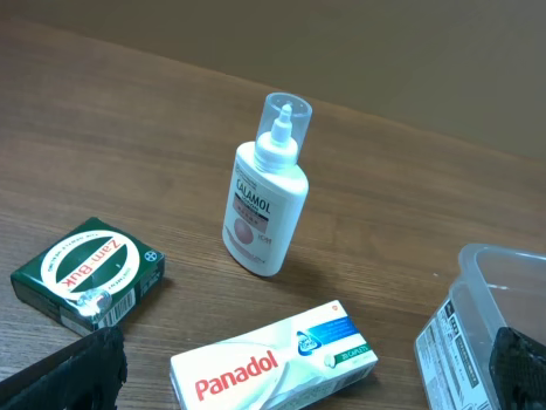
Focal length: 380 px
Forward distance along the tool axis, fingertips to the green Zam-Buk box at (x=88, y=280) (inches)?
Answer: 4.7 inches
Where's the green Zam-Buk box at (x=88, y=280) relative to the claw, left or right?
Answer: left
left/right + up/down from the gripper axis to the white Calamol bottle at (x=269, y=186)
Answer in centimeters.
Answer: 2.8 centimeters left / 2.3 centimeters down
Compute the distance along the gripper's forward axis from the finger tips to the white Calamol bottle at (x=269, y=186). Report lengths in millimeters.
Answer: 160 millimeters
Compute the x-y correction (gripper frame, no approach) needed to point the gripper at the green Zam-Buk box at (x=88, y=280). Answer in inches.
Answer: 5.4 inches left / 2.7 inches down
